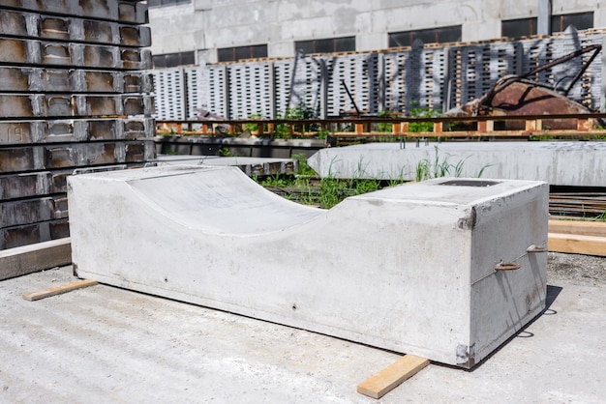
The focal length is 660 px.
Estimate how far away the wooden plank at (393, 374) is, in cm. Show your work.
Opposite edges: (363, 395), (422, 357)
Actual size ≈ 39.3 cm
Size in pixels = √((422 − 363)² + (395 − 357)²) = 70 px
Depth = focal length × actual size / size in pixels = 660 × 39.3 / 70 = 370.5 cm
